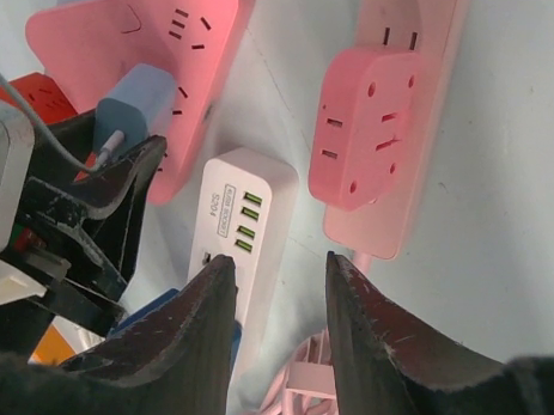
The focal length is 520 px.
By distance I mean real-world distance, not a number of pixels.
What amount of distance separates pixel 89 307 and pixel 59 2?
20.7 cm

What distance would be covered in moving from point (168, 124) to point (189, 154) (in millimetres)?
34

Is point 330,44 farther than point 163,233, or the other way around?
point 163,233

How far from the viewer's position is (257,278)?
318mm

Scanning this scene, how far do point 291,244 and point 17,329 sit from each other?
17.8cm

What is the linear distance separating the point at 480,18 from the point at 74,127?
0.640 feet

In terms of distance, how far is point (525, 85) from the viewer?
23.4cm

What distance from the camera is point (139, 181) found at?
0.249m

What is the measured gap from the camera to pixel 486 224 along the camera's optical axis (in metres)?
0.261

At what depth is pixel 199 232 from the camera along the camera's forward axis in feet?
1.068

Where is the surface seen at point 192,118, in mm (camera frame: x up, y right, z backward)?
(51, -49, -300)

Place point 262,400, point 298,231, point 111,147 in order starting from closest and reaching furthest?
point 111,147 < point 298,231 < point 262,400

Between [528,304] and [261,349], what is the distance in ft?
0.603

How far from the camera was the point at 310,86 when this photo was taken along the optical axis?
11.43 inches

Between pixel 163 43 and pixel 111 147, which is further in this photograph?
pixel 163 43

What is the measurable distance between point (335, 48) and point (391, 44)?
49 mm

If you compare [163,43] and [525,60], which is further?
[163,43]

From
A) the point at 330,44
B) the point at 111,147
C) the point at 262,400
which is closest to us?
the point at 111,147

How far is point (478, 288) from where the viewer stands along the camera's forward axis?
27.4 cm

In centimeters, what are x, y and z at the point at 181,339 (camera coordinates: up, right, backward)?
(-2.2, -1.6, -8.5)

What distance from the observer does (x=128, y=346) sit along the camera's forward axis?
0.082 meters

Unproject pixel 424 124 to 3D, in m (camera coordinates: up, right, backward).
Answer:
(0.038, 0.068, -0.235)

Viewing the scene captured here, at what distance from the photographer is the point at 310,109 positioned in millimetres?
294
